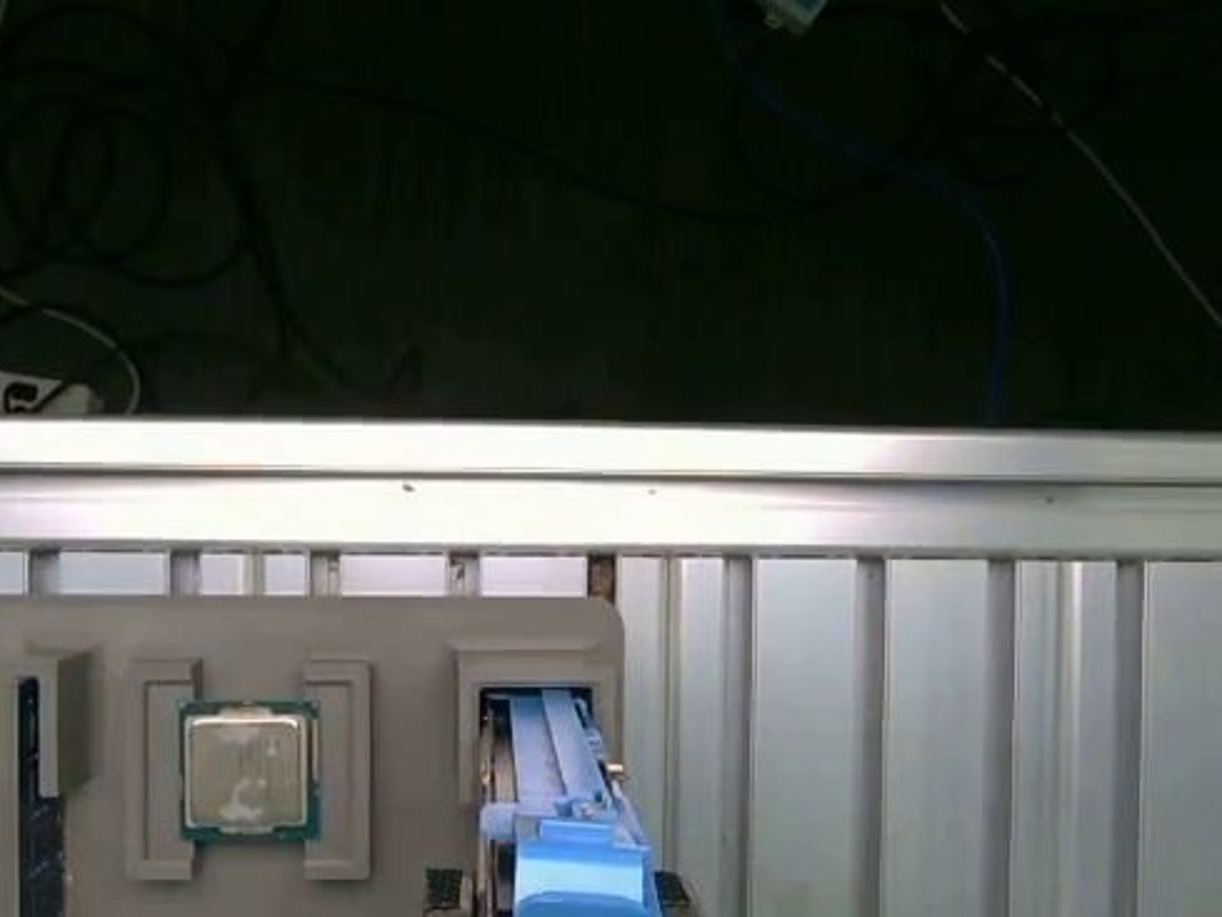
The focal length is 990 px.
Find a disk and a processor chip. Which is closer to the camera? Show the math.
Disk: pixel (578, 883), depth ≈ 13.1 cm
Processor chip: pixel (248, 770), depth ≈ 26.1 cm
Comparison: 13.1 < 26.1
Answer: disk
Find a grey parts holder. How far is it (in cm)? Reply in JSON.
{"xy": [378, 633], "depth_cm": 27.4}
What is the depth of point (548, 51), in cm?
112.6
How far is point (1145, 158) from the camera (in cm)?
116.5
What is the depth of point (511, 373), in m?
1.130
